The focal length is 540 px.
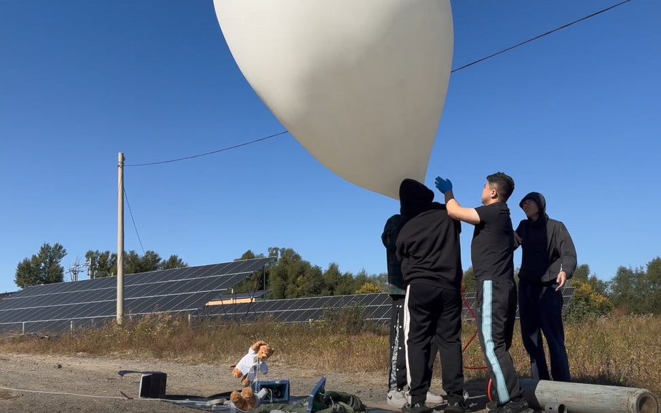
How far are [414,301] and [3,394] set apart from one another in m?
3.38

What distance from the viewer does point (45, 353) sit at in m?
10.3

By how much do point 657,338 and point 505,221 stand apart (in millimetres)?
5448

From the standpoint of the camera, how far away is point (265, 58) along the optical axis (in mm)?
3486

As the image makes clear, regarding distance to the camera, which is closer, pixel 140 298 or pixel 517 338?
pixel 517 338

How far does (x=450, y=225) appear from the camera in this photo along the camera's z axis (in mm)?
3572

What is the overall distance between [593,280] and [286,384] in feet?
116

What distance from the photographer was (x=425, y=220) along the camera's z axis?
3.62 meters

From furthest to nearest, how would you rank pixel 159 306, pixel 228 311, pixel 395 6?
pixel 228 311
pixel 159 306
pixel 395 6

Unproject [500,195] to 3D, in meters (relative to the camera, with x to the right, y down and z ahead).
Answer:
(1.10, -0.07, 3.52)

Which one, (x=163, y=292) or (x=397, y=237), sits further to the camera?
(x=163, y=292)

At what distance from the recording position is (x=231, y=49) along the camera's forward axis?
381 centimetres

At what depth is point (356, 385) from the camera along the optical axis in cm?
527

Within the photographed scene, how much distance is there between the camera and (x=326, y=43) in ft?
10.8

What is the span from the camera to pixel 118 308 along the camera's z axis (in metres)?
12.9

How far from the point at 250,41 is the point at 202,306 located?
1124 cm

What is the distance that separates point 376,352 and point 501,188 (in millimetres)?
3772

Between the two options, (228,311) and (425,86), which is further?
(228,311)

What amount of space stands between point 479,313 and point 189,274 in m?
15.6

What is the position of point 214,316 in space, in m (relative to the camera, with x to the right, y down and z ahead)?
(-3.53, 3.32, 16.48)

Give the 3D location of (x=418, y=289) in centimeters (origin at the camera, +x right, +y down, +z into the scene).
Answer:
(56, 53, 349)

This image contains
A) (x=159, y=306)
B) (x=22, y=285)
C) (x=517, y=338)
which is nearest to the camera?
(x=517, y=338)

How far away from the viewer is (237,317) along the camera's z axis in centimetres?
1625
